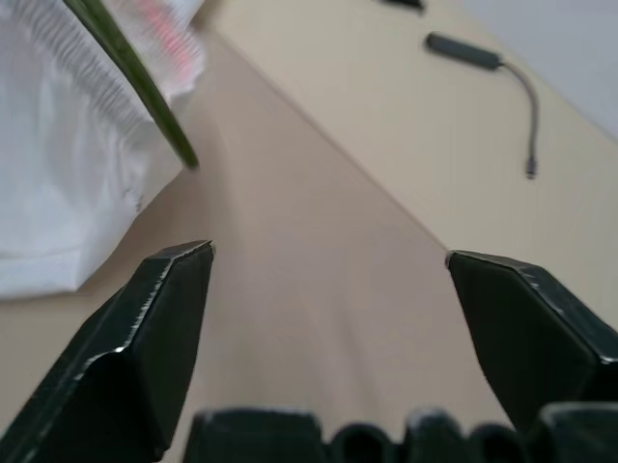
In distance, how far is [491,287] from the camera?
0.264ft

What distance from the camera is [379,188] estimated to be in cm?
33.2

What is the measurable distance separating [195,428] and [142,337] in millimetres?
16

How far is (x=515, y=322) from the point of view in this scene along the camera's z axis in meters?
0.071

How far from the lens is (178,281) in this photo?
73 millimetres

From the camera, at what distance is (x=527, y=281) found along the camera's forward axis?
2.77 inches

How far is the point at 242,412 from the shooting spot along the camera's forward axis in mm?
55

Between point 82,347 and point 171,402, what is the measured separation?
20 millimetres

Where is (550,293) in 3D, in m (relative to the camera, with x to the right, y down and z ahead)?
(0.044, 0.012, 0.067)

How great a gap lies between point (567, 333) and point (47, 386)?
0.257 ft

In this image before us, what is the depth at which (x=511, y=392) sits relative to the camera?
0.237 feet

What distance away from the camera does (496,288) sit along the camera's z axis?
0.256 feet

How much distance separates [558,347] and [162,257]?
7.4 centimetres

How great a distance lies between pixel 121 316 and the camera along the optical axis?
0.198ft

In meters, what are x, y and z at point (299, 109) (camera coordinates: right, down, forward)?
(-0.004, -0.105, 0.335)

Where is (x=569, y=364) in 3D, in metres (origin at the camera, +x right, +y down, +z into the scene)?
(0.041, 0.021, 0.059)
